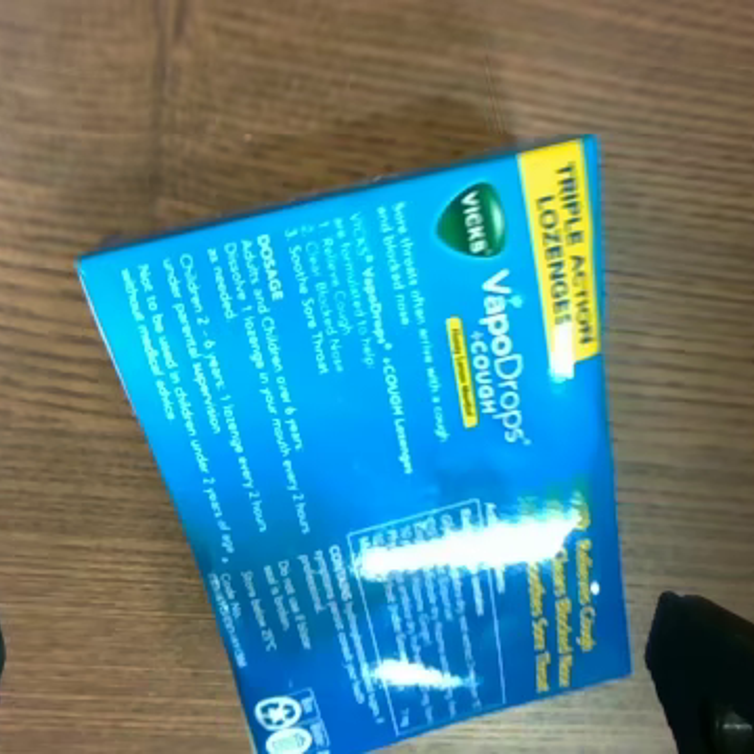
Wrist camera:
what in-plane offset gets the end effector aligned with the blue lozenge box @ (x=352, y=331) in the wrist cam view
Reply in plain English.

The end effector points straight at the blue lozenge box @ (x=352, y=331) after shifting 0.001 metres right and 0.034 metres up.

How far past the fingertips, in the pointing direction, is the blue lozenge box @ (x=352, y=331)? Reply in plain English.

The forward distance from the fingertips along the gripper's axis to the blue lozenge box @ (x=352, y=331) is 0.026 metres.

